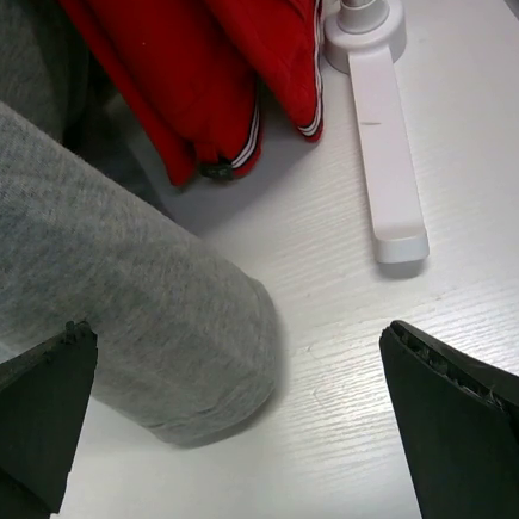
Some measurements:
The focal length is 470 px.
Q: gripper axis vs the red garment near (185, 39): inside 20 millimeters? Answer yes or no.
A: no
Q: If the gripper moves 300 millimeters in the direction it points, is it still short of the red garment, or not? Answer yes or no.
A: no
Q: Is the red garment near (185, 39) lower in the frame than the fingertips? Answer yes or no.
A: no
